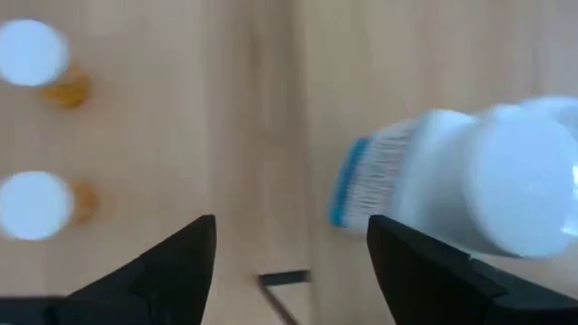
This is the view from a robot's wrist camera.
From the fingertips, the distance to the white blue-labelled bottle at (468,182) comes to 55 mm.
